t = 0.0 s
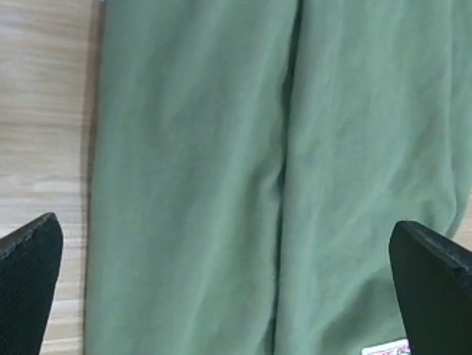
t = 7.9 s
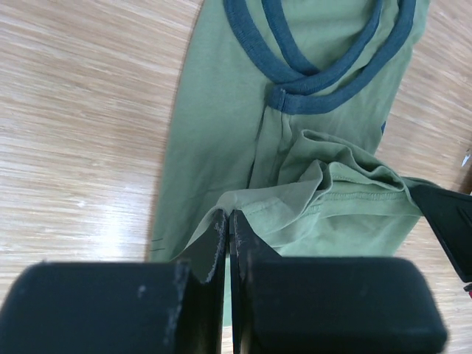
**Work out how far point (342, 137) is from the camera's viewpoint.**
0.288 metres

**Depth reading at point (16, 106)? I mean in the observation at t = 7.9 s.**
0.190 metres

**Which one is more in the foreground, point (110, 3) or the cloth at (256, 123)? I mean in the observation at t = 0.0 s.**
Point (110, 3)

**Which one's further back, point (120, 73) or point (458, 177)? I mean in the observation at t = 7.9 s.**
Point (458, 177)

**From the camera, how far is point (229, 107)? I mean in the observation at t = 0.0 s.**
0.235 metres

